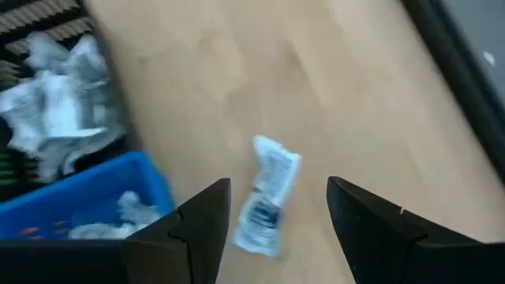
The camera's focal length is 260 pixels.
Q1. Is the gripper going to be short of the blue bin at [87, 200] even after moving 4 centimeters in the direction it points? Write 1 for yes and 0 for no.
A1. 1

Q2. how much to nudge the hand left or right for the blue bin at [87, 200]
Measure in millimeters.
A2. 146 millimeters to the left

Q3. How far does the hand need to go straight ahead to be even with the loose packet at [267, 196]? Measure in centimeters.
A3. 9.1 centimeters

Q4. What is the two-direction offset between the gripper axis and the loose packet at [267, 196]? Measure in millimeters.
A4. 2 millimeters to the right, 63 millimeters down

